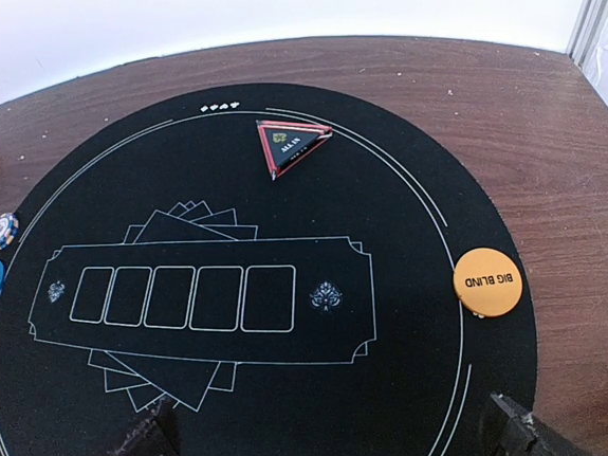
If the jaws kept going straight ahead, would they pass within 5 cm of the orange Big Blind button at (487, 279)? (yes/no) no
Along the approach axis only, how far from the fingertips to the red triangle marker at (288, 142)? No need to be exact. The red triangle marker at (288, 142) is 23 cm ahead.
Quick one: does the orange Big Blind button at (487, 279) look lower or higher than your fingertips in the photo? The orange Big Blind button at (487, 279) is higher in the photo.
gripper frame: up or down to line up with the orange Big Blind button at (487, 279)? To aim directly at the orange Big Blind button at (487, 279), the end effector must shift, in its own frame, down.
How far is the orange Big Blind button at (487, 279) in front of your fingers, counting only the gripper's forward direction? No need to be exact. 12 cm in the pointing direction.
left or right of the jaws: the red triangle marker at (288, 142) The answer is left.
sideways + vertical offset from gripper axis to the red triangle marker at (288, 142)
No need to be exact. In the tool frame, pointing the fingers straight at the red triangle marker at (288, 142) calls for a shift of 4 cm left and 4 cm up.
